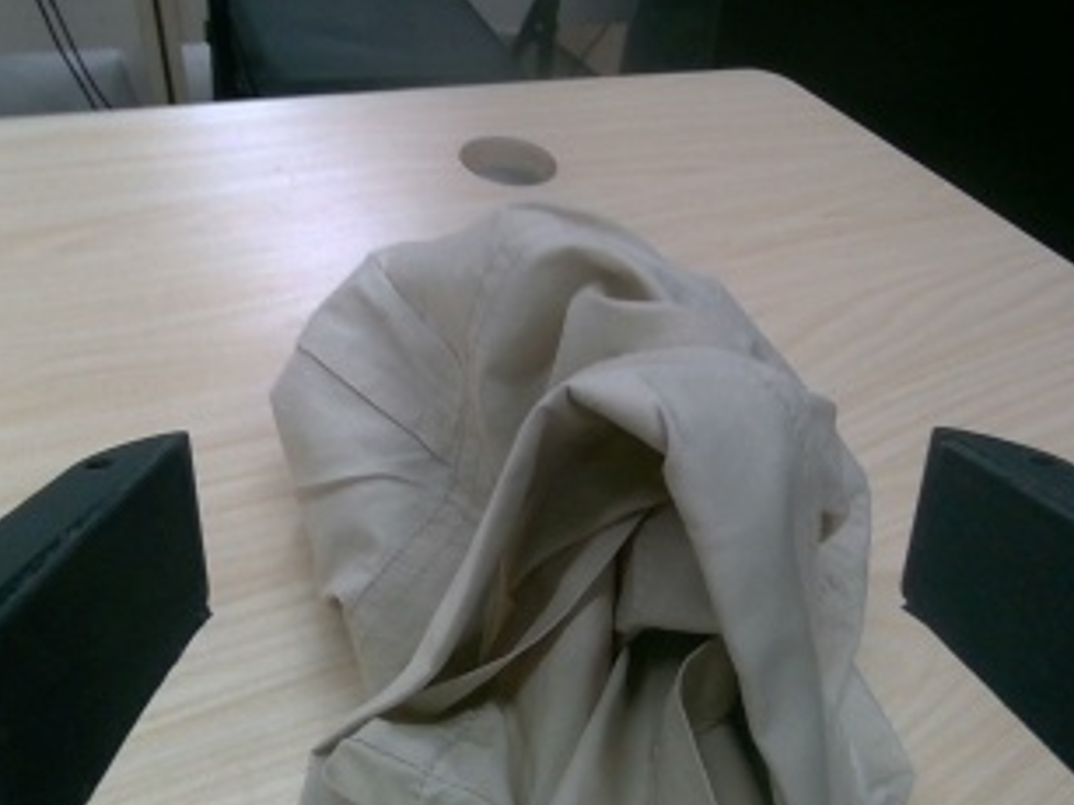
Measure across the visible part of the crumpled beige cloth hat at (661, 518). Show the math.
Real size ≈ 13.4 cm
Edges: (308, 536), (867, 508)
Size in the image = √((867 − 308)² + (536 − 508)²) = 560 px
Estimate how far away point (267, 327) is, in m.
0.274
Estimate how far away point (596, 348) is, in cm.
12.3
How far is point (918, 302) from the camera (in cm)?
34.0
